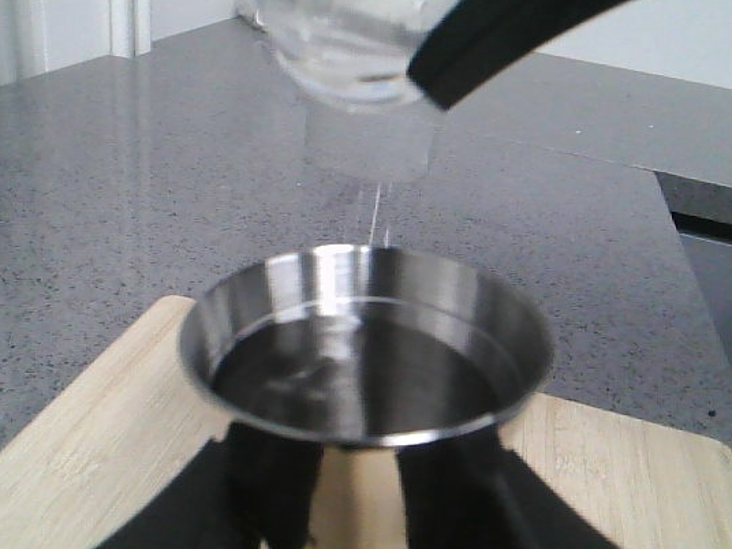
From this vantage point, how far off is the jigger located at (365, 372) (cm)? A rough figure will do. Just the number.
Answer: 11
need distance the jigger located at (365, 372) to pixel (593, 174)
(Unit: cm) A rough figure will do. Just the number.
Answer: 62
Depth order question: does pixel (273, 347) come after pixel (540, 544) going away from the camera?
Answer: yep
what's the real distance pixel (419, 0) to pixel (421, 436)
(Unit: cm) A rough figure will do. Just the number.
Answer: 8
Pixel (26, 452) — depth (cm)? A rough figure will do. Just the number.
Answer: 25
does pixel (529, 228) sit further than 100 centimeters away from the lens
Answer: nope
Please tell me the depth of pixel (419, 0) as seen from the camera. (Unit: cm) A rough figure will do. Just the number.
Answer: 12
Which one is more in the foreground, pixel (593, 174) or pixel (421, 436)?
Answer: pixel (421, 436)
